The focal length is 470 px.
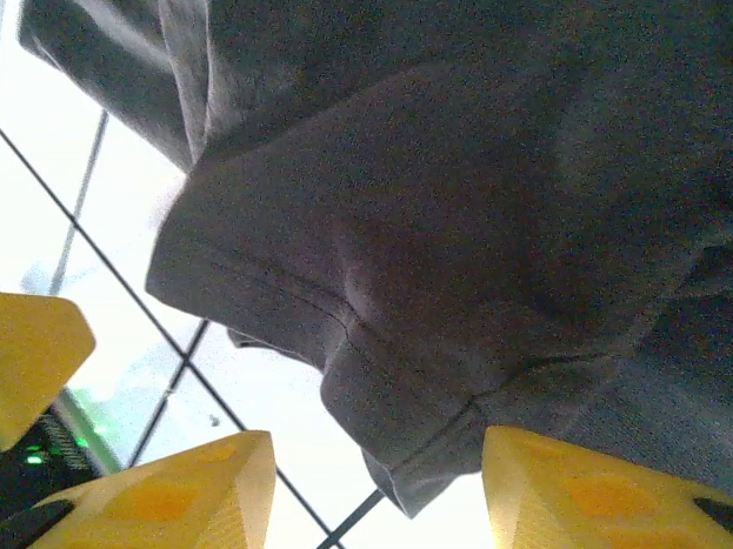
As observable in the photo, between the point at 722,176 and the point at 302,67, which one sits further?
the point at 302,67

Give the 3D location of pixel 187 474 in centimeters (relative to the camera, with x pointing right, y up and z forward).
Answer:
(-2.8, -3.1, 7.1)

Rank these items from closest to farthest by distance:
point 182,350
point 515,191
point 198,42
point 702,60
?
1. point 702,60
2. point 515,191
3. point 198,42
4. point 182,350

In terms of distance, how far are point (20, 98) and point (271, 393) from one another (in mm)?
212

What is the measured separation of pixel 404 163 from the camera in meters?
0.118

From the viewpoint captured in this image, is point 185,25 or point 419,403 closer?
point 419,403

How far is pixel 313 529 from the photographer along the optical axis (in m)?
0.188

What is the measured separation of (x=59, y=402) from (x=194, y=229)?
220 millimetres

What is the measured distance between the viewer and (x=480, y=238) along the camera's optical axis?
11.3 centimetres

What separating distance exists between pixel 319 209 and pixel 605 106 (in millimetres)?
71

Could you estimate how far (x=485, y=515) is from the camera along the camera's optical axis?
147mm

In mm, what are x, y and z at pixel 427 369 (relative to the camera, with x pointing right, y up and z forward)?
(14, -22, 108)

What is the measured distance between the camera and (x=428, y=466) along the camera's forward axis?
0.107 m

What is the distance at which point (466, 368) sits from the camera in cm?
10.7

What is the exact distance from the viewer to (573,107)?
0.099m

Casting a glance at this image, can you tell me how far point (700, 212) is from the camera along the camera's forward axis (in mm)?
91

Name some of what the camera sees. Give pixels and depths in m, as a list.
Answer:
- t-shirt [462, 206]: 0.114 m
